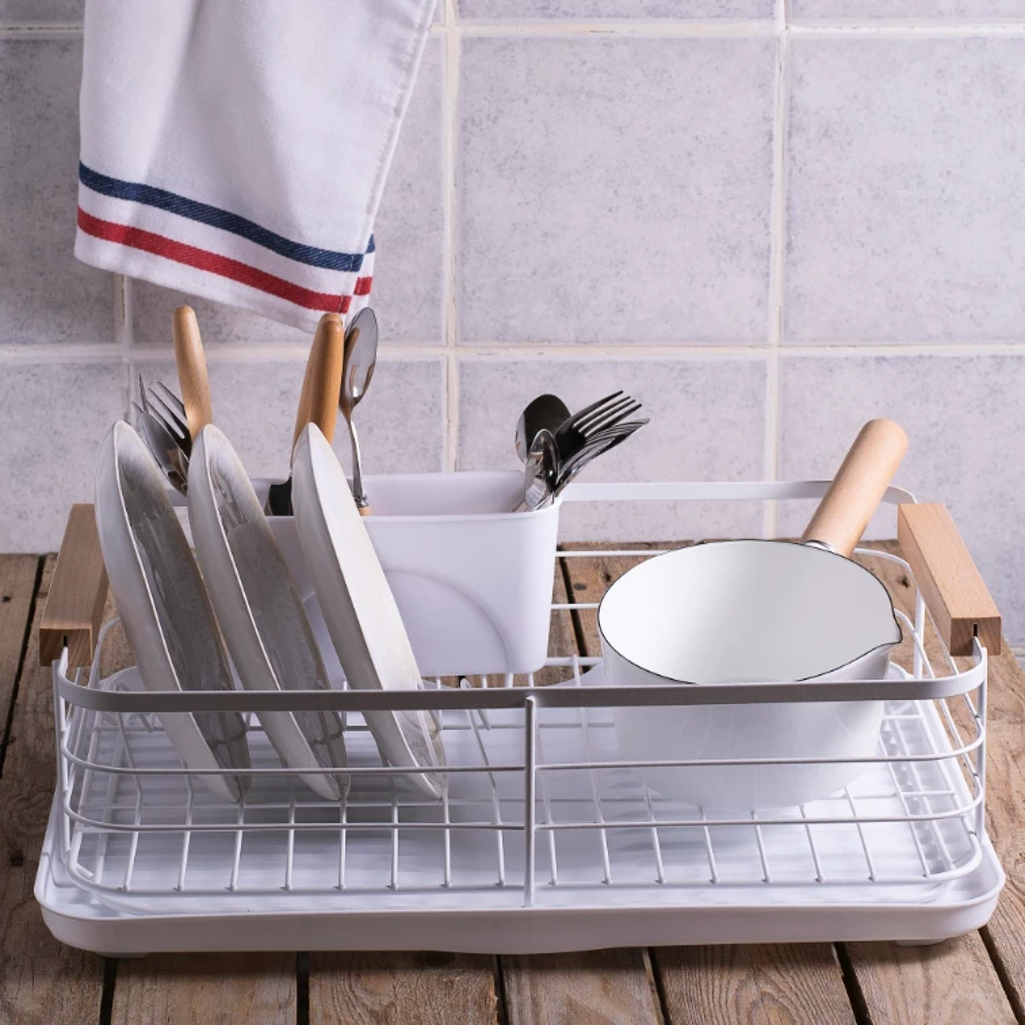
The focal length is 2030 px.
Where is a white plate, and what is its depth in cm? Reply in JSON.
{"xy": [167, 605], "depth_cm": 101.0}
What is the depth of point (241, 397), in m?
1.368
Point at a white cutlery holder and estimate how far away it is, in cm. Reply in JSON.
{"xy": [454, 569], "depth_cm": 105.6}
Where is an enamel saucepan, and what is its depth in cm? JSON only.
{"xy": [758, 645], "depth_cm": 108.5}
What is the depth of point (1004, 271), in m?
1.366
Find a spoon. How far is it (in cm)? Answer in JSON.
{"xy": [358, 387], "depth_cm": 111.8}
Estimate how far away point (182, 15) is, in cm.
120.6
